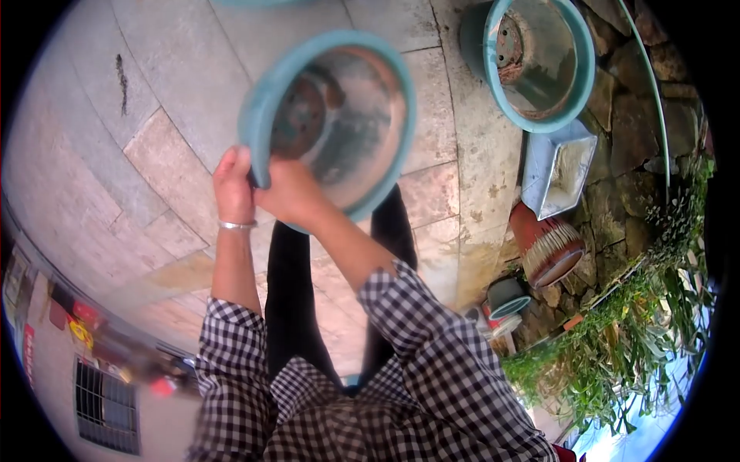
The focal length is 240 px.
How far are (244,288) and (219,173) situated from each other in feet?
0.524

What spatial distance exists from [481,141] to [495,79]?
40.2 centimetres

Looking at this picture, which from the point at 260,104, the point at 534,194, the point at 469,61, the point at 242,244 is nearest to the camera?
the point at 260,104

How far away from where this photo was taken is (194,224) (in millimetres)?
818

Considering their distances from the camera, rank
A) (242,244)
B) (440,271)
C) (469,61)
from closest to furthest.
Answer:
1. (242,244)
2. (469,61)
3. (440,271)

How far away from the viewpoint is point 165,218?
748mm

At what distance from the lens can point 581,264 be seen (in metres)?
0.747

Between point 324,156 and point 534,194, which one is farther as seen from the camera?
point 534,194

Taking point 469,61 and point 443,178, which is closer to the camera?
point 469,61

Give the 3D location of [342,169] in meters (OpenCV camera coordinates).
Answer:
(-0.048, -0.161, 0.606)

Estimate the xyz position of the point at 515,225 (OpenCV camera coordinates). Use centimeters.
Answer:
(75.0, -2.8, 97.7)

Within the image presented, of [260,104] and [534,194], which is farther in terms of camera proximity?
[534,194]

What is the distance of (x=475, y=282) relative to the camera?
153.0cm

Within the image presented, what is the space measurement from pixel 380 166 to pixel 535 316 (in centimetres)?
179.9

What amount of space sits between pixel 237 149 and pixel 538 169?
89.4cm

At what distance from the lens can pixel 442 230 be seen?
1.042 metres

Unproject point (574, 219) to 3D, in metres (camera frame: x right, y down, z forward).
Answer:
(0.971, -0.053, 0.752)

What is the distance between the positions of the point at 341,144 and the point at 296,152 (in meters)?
0.125

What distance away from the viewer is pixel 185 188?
687 mm

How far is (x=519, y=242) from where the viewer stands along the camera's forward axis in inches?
36.00

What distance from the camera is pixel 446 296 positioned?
1647 mm

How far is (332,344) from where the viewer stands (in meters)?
2.037

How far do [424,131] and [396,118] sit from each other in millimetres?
206
